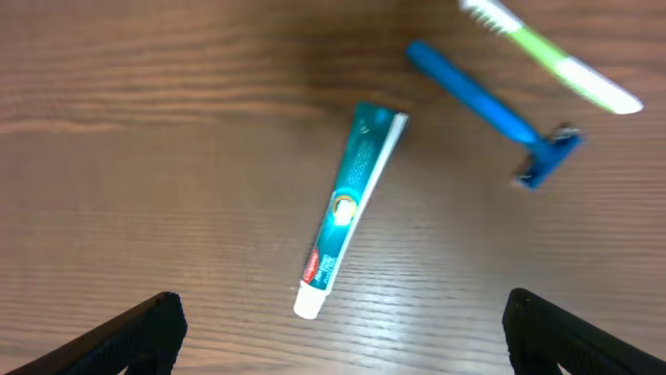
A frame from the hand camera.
measured depth of the point at (333, 129) = 22.9 cm
lens-to-point at (443, 60) distance = 20.2 cm
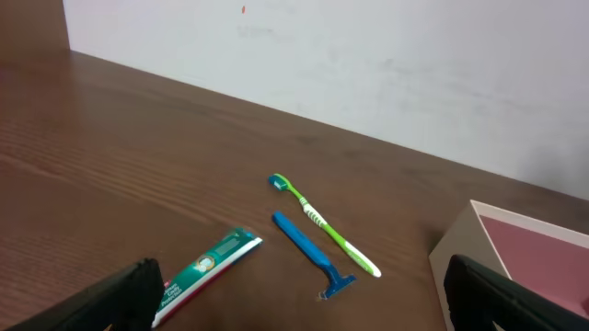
measured depth of the point at (189, 132) = 46.5 cm
lens-to-point at (210, 296) distance = 25.5 cm
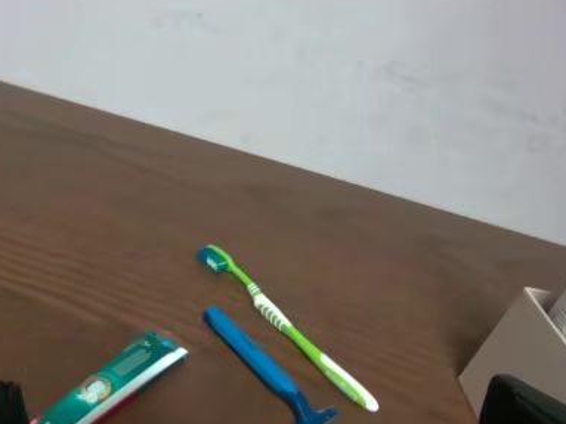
measured depth of the point at (393, 167) = 61.6 cm
lens-to-point at (212, 173) distance = 54.3 cm
